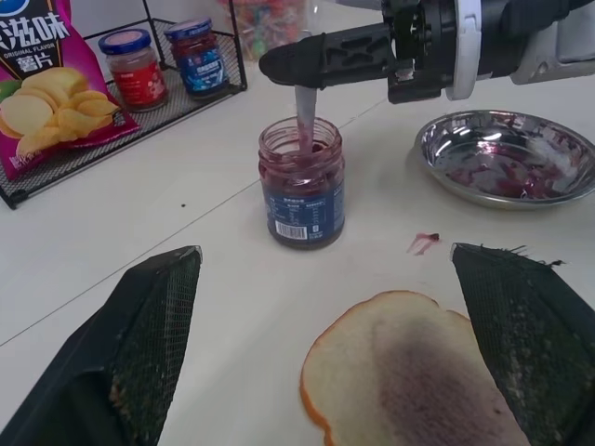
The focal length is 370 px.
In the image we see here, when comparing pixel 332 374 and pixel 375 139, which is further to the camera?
pixel 375 139

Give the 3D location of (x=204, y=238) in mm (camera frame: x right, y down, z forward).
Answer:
(-73, 11, 293)

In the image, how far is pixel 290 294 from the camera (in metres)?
0.247

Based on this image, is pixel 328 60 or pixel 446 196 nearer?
pixel 328 60

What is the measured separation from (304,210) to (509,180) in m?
0.181

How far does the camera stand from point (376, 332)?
204 millimetres

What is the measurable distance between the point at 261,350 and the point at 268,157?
0.383ft

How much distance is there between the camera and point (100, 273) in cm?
27.5

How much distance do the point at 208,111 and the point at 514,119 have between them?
339 millimetres

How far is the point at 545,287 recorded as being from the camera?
67 millimetres

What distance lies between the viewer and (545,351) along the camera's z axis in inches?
2.56

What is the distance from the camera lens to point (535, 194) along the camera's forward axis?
288 millimetres

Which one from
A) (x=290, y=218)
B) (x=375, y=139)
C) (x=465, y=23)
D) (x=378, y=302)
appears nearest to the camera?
(x=465, y=23)

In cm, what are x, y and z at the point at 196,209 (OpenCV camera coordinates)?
(-8.7, -1.3, 32.2)

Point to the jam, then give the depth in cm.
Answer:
[303, 162], 23.1 cm

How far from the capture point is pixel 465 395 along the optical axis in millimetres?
177

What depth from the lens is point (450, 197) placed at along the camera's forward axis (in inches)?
11.99

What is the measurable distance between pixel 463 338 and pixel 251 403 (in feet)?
0.392
